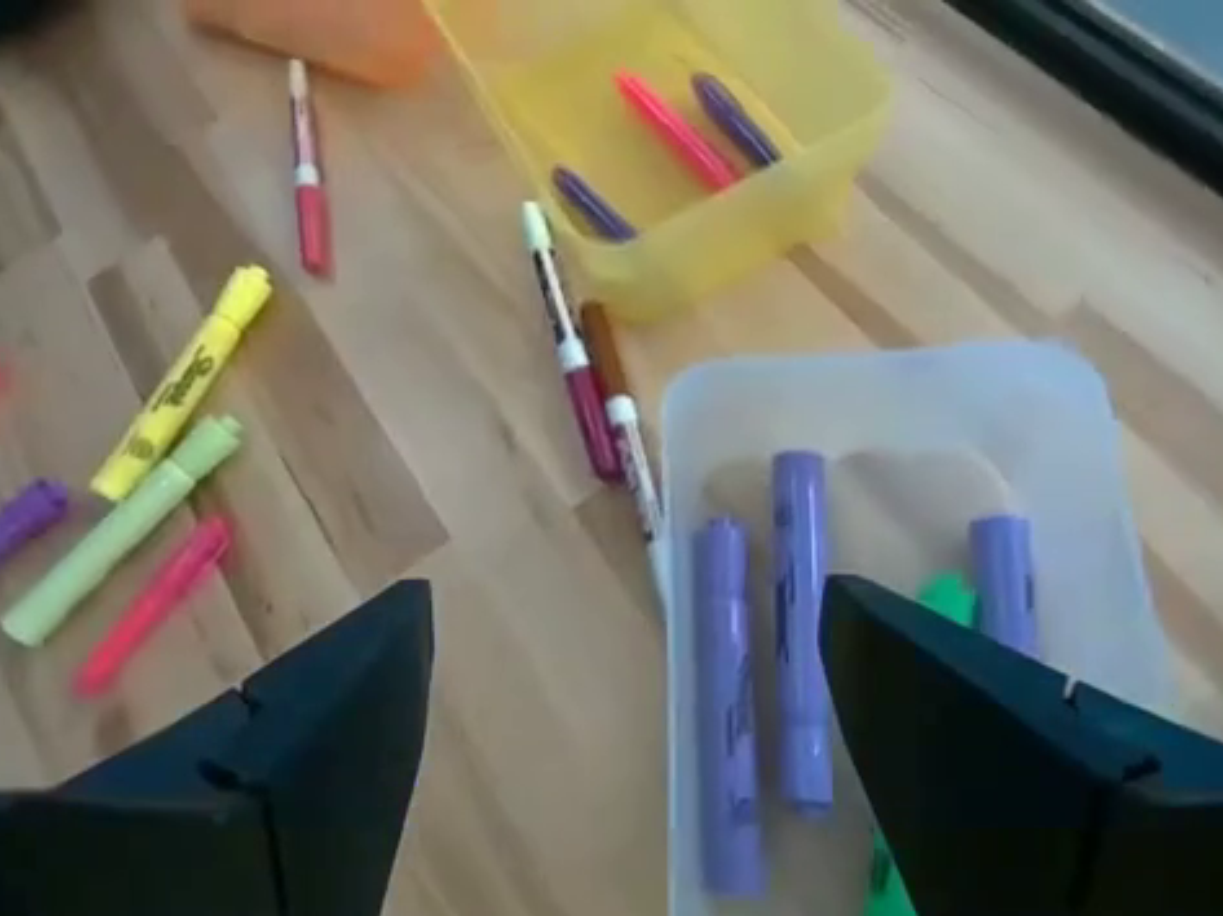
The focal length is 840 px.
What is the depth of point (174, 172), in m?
0.433
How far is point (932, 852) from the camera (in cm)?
8.1
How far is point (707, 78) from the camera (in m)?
0.373
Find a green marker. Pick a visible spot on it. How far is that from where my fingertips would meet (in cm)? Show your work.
Where the fingertips would meet: at (640, 609), depth ≈ 10.9 cm
Green marker: at (34, 619), depth ≈ 33.2 cm
Ahead = object depth − fingertip depth = 33.2 − 10.9 = 22.3 cm
Right of the fingertips ≈ -21.9 cm
Down from the fingertips ≈ 4.2 cm
Distance = √(ahead² + right² + down²) = √(22.3² + (-21.9)² + 4.2²) = 31.5 cm
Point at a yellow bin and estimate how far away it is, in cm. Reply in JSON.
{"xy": [539, 50], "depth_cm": 41.2}
